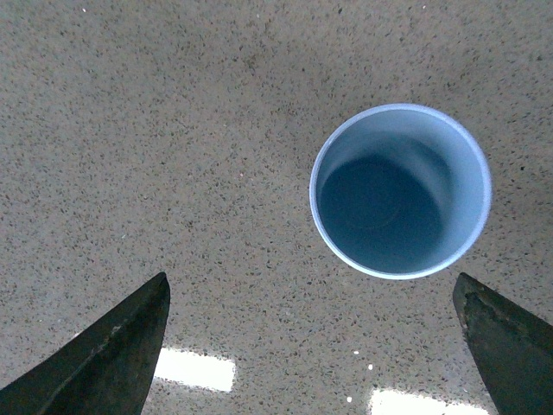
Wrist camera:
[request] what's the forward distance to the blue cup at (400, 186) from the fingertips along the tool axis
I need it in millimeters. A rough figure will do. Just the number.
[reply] 147
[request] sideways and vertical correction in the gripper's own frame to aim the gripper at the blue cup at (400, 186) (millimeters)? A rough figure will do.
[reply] 81 to the right and 38 down
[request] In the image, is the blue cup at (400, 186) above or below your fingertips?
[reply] above
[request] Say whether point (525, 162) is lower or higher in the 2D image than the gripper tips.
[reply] higher
